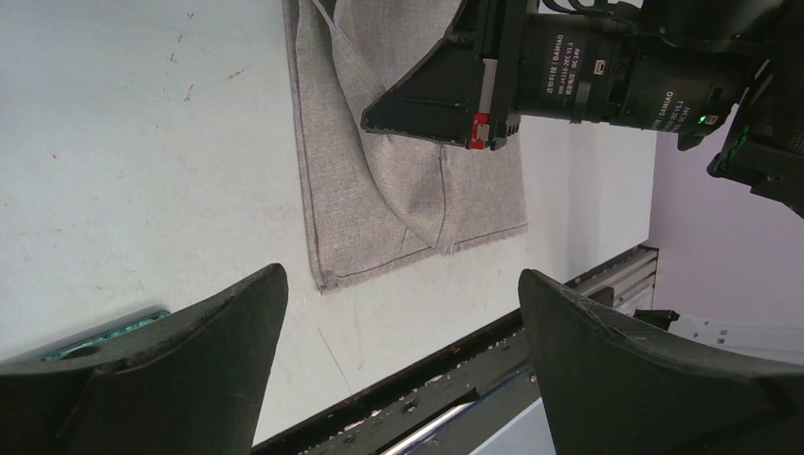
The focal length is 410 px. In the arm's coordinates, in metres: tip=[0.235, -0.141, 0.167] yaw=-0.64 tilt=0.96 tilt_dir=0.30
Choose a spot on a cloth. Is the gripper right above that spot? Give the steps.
Cloth: pixel (409, 198)
Spot straight below the gripper: (245, 227)
Gap right in the image: about 0.142 m
Gap up in the image: about 0.012 m
Image right, in the arm's axes = (cos(yaw), sin(yaw)) = (cos(-0.64), sin(-0.64)) = (0.802, -0.597)
Image up, in the arm's axes = (-sin(yaw), cos(yaw)) = (0.597, 0.802)
Move = gap right * image right + gap up * image up = 0.142 * (0.802, -0.597) + 0.012 * (0.597, 0.802) = (0.121, -0.075) m
New position = tip + move = (0.235, -0.141) + (0.121, -0.075) = (0.356, -0.216) m
Distance to move = sqrt(0.121^2 + (-0.075)^2) = 0.142 m
Lined up (within 0.02 m)? 0.142 >= 0.02, so no
